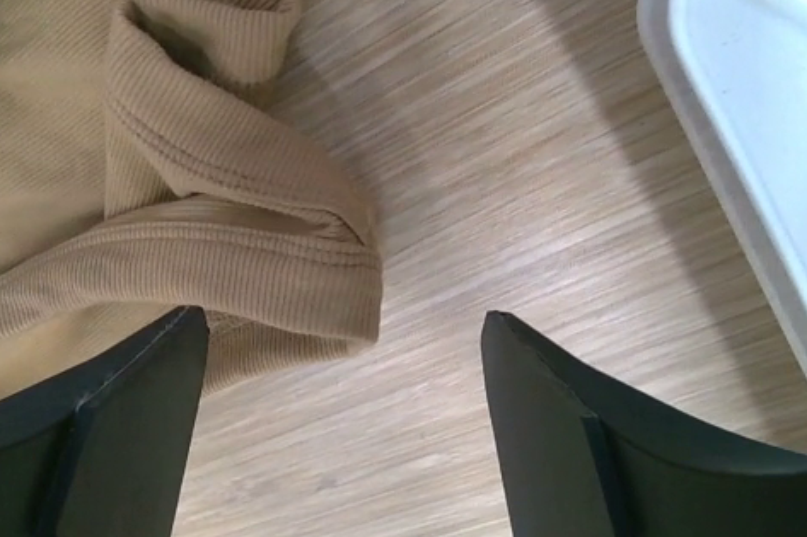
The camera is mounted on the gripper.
> Would you need to add to the white tray @ [768, 2]'s x-coordinate to reach the centre's x?
a) no
b) yes
a) no
> Which side of the white tray @ [768, 2] do I nudge, left or right, so it ends up closer to the middle of the image?
a) left
b) right
b) right
